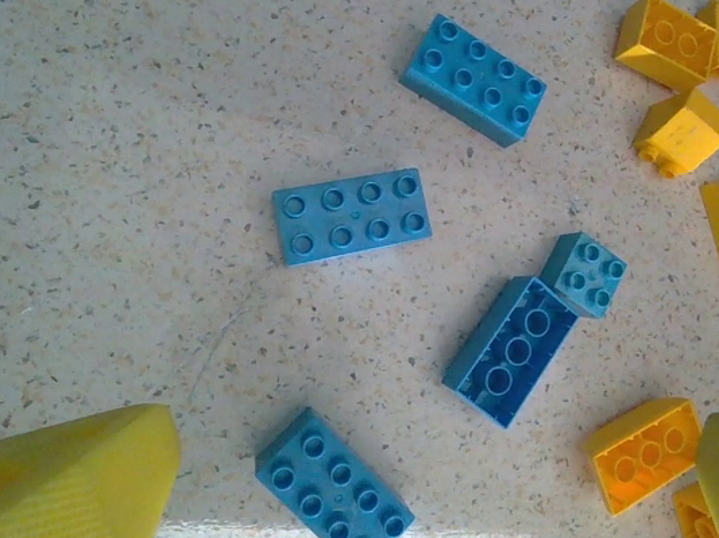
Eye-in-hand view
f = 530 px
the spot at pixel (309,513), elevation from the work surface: 2.2cm
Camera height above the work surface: 23.9cm
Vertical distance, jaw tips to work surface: 14.8cm
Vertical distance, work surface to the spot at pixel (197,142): 0.0cm
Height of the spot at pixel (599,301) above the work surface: 1.9cm
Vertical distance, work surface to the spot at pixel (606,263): 2.0cm
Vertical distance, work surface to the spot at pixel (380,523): 2.0cm
